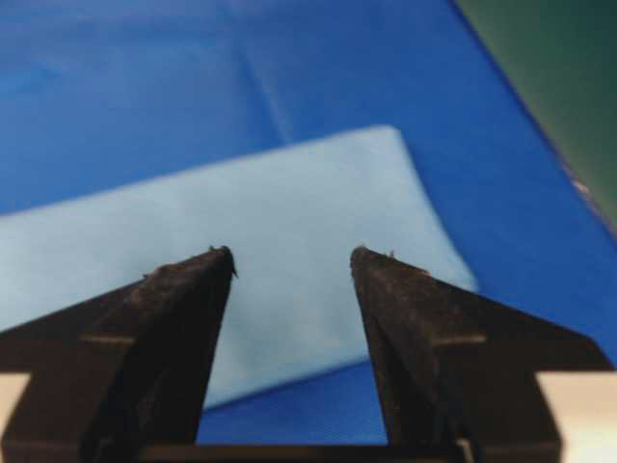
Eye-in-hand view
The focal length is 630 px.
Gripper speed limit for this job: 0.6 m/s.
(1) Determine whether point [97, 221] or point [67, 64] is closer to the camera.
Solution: point [97, 221]
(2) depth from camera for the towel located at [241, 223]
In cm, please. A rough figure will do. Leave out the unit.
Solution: 37
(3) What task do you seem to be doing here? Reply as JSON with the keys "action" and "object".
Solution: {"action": "handling, perhaps folding or picking up", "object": "pale blue cloth"}
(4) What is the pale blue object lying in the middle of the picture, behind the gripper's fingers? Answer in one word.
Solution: Cloth
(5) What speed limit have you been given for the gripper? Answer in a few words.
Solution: 0.6 m/s
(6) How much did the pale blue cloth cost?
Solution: Can't tell from the photo.
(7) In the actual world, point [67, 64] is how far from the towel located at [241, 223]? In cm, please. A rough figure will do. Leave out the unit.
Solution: 20
